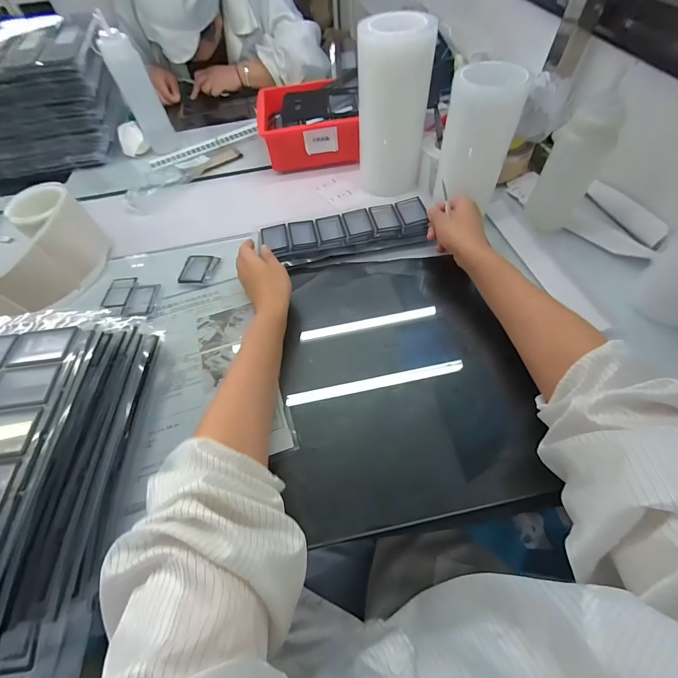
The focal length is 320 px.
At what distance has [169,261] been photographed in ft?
1.81

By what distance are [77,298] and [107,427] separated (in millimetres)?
297

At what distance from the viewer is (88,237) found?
532 mm

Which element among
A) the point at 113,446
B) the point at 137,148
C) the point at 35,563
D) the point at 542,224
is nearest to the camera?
the point at 35,563

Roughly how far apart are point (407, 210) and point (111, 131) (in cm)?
70.4

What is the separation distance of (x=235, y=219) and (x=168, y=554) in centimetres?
63.9

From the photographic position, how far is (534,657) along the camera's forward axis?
215mm

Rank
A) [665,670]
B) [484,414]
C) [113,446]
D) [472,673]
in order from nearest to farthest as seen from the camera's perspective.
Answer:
[665,670], [472,673], [113,446], [484,414]

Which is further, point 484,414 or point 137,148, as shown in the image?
point 137,148

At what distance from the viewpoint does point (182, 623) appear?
183mm

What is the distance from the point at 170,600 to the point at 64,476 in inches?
6.99

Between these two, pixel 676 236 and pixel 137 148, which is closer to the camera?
pixel 676 236

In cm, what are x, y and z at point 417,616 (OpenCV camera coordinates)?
(7.8, 27.5, 31.5)

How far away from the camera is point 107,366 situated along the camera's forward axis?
0.35 metres

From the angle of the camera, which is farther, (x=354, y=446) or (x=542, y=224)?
(x=542, y=224)

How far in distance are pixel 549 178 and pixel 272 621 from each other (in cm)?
65.1

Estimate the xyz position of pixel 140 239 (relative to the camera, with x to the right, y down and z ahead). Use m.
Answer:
(-0.426, -0.212, 0.681)

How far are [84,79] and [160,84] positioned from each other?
29.5 cm

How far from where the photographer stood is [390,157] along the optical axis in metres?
0.58

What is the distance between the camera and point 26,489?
262 millimetres

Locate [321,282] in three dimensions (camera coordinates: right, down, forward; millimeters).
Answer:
(-28, -92, 514)

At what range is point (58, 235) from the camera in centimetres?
48.6

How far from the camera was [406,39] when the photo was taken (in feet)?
1.53
